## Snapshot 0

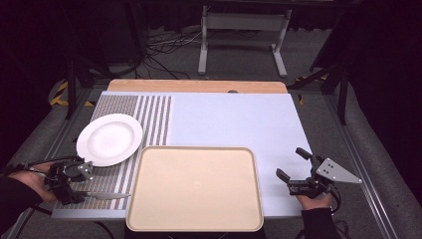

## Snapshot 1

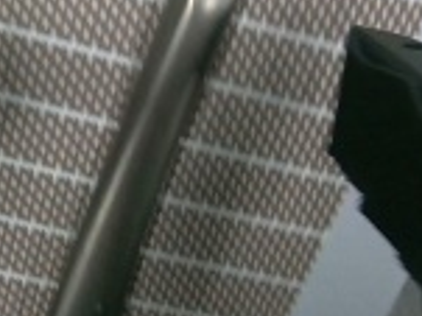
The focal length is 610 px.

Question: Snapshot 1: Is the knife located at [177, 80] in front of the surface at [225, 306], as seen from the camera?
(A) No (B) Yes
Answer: (B) Yes

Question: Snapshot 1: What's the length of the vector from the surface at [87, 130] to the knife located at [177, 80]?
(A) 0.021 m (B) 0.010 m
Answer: (A) 0.021 m

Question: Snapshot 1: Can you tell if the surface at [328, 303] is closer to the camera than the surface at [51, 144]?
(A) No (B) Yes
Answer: (A) No

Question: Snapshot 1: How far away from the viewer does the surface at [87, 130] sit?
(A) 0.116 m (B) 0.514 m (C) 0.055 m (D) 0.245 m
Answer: (A) 0.116 m

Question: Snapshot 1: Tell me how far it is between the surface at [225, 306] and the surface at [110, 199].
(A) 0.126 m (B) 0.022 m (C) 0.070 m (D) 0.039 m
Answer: (D) 0.039 m

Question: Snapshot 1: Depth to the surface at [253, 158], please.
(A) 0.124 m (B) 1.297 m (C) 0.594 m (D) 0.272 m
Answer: (A) 0.124 m

